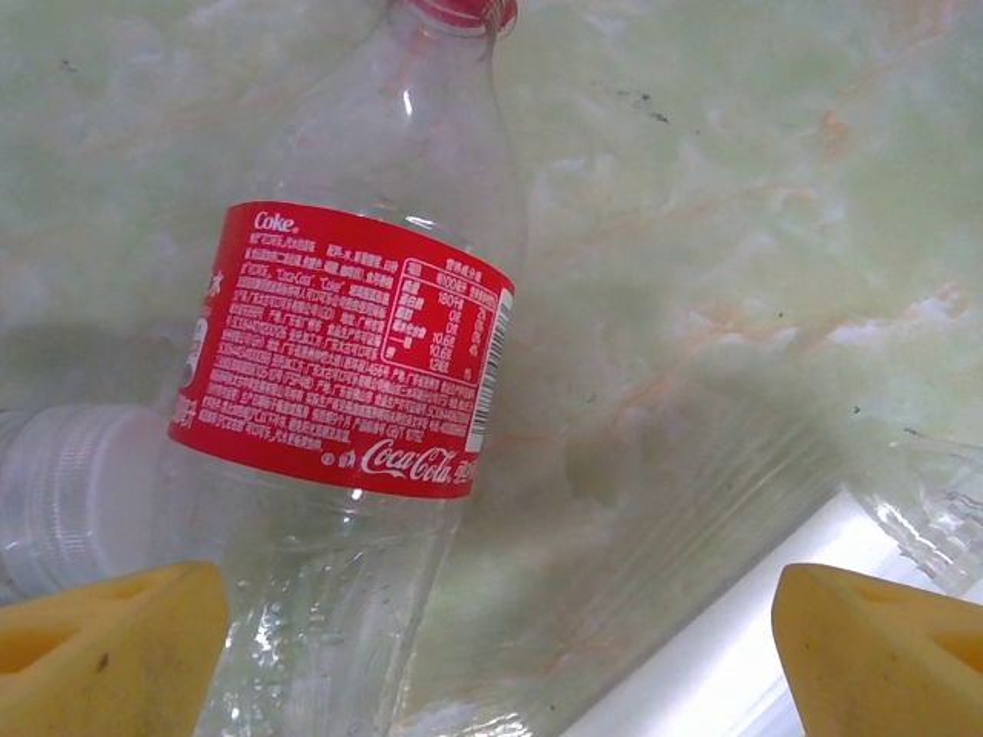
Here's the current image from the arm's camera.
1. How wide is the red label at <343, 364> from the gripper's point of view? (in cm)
Somewhere near 5.6 centimeters.
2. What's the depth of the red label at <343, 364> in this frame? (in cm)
Its depth is about 10.1 centimeters.
